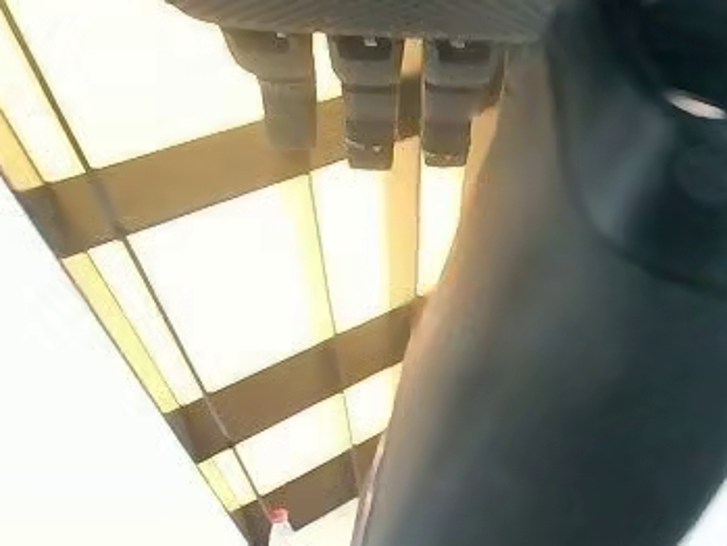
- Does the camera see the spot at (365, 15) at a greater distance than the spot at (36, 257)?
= No
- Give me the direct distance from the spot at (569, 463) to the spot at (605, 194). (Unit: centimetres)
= 2.8
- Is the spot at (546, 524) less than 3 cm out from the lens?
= No
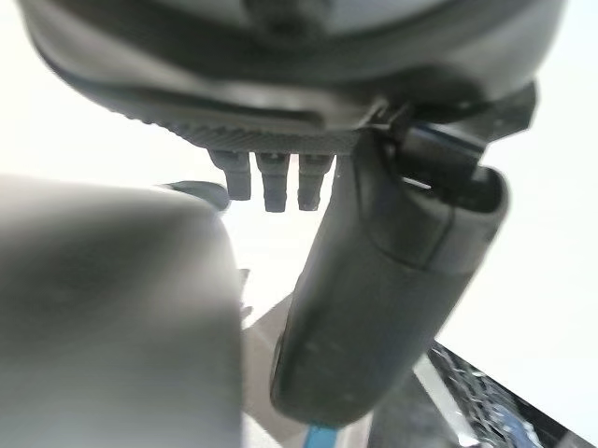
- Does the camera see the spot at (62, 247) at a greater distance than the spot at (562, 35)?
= No
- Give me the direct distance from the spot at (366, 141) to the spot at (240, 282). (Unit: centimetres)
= 3.8
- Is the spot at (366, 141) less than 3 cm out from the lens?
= No
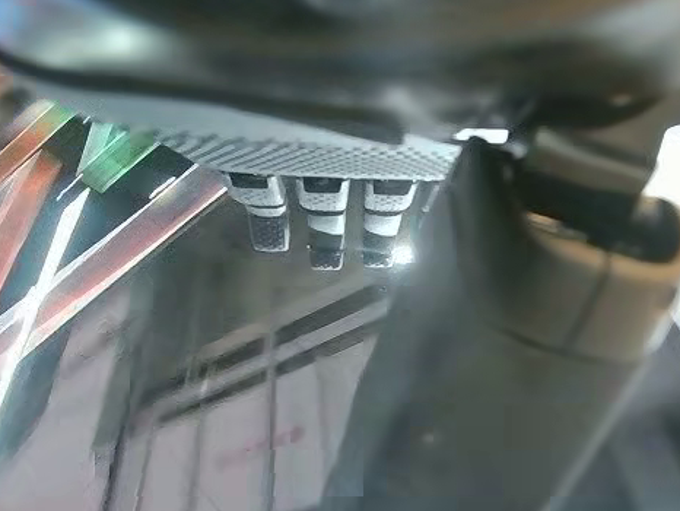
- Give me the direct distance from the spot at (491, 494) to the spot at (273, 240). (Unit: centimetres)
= 9.3
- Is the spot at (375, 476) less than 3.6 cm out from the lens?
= No
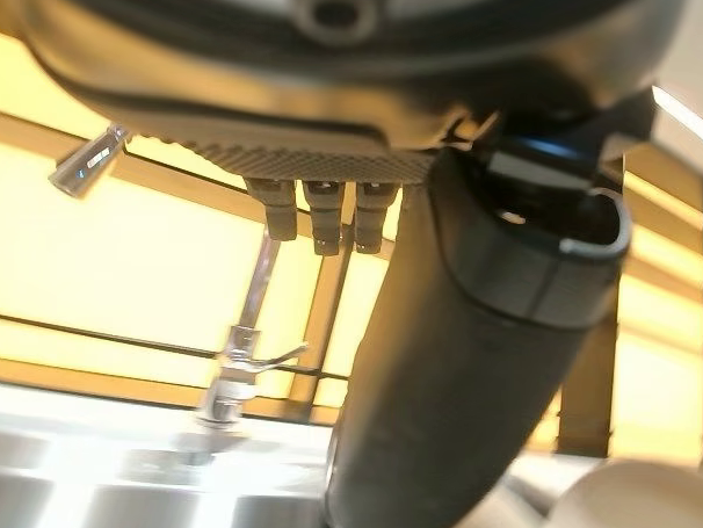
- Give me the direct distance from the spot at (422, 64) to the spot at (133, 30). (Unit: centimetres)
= 3.6
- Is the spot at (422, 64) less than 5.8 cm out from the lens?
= Yes
